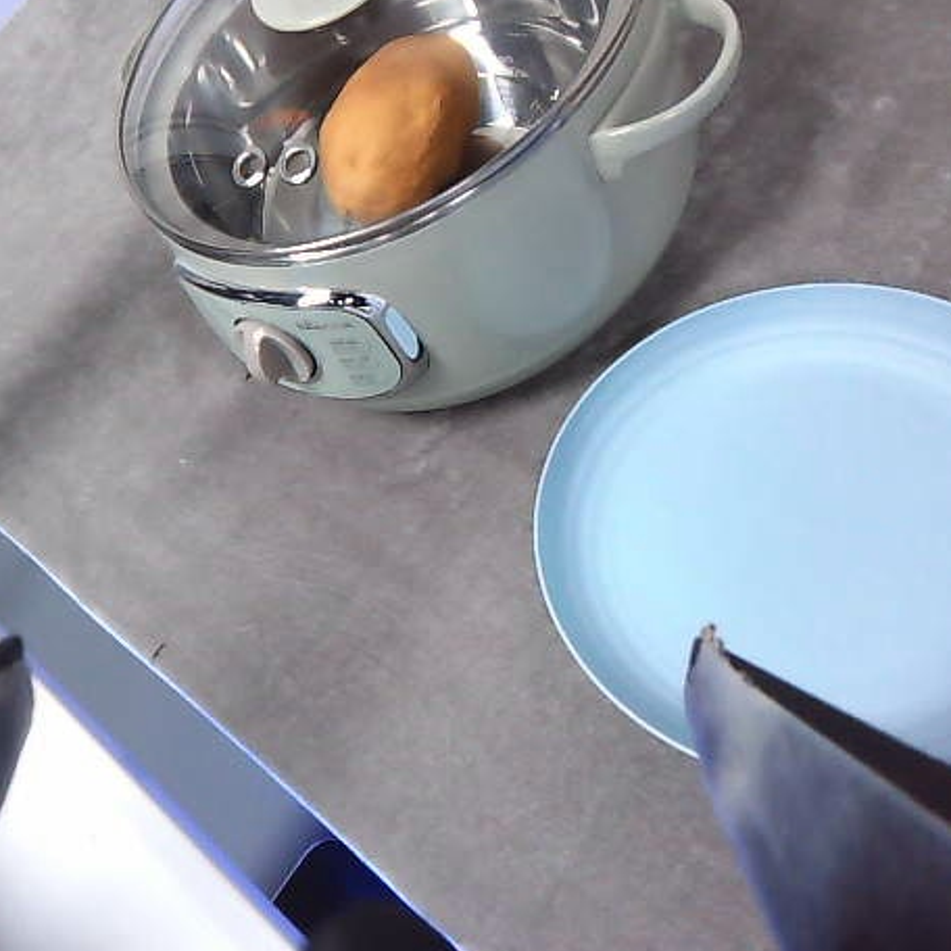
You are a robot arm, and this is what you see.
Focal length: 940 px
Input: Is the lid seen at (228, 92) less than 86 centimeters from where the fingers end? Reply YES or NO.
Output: YES
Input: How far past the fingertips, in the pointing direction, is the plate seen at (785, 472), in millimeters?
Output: 238 millimeters
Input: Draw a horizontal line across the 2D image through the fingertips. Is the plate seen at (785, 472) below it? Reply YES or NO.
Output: NO
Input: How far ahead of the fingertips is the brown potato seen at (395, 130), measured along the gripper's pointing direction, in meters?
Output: 0.328 meters
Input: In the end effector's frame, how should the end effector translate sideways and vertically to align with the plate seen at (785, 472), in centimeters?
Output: Right: 17.0 centimeters and down: 6.1 centimeters
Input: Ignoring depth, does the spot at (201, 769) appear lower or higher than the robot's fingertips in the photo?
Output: Lower
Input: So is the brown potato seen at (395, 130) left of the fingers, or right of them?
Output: Right
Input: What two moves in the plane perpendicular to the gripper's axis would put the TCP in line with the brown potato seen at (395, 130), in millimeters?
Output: Right: 15 millimeters and up: 66 millimeters
